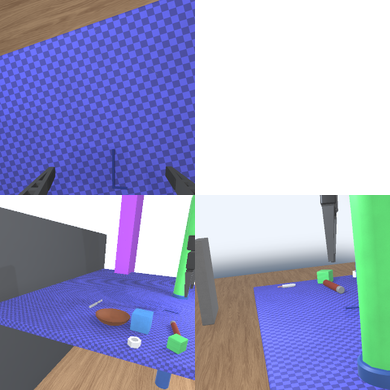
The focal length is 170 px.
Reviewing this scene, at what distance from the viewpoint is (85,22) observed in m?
0.864

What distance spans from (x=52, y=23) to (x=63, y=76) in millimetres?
738

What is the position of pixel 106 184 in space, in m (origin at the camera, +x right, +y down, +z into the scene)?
(0.014, 0.135, 0.272)

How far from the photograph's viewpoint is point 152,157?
25.4cm

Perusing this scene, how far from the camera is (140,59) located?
0.242 meters

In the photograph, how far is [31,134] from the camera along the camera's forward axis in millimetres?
284

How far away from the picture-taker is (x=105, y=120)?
0.261 meters

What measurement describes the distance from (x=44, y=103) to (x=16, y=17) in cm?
84.3

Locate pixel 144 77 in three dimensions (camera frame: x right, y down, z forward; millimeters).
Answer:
(67, -29, 244)

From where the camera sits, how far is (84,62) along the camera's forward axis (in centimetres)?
25.7

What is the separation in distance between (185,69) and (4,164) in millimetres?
319

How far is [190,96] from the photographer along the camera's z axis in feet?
0.775

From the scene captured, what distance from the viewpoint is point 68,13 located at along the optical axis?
0.874 meters

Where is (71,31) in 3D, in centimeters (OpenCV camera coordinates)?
(-3.7, -9.5, 25.6)

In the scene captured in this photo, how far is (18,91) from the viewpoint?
0.919 ft

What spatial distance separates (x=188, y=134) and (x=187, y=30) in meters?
0.142
